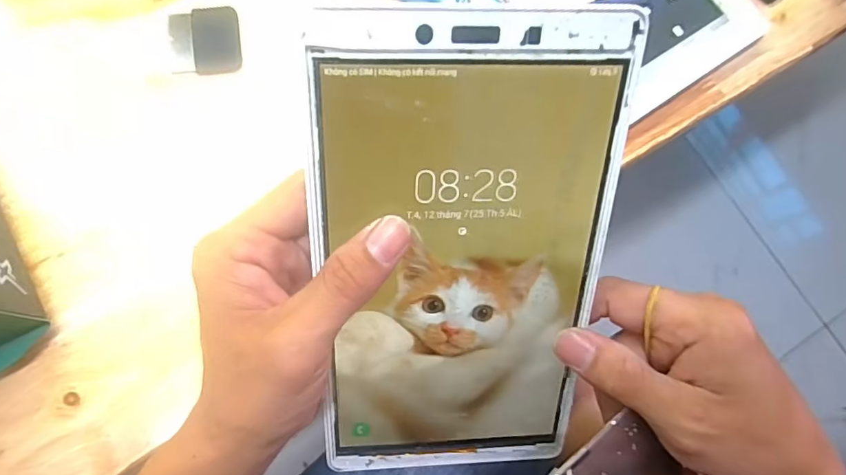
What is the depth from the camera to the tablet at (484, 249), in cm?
20.9
